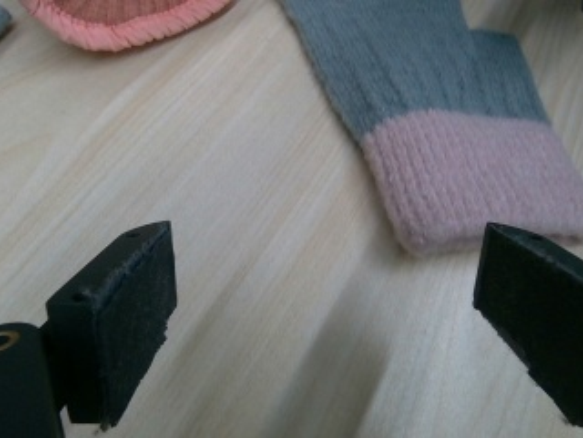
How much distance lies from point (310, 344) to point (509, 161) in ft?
0.336

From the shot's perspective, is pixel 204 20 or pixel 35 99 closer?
pixel 35 99

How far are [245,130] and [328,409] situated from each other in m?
0.103

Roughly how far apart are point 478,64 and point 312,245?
124mm

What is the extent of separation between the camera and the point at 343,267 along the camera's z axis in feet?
0.446

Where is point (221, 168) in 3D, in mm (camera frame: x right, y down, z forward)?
(-26, -19, 147)

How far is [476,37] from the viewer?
0.646 feet

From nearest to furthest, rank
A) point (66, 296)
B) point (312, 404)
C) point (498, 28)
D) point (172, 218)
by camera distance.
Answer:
point (66, 296), point (312, 404), point (172, 218), point (498, 28)

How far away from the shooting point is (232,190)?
143mm

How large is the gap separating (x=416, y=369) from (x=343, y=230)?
0.051 meters

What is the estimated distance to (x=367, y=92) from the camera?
0.160 meters

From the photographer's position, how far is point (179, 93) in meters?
0.159

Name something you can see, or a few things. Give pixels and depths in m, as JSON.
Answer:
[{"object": "grey knitted mitten", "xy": [441, 110], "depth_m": 0.158}]

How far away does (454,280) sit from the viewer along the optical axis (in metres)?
0.140

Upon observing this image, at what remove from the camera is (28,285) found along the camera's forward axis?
11.9 cm

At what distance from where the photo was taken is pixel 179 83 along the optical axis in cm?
16.2

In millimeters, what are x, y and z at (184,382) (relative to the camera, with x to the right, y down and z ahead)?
(-31, 47, 114)
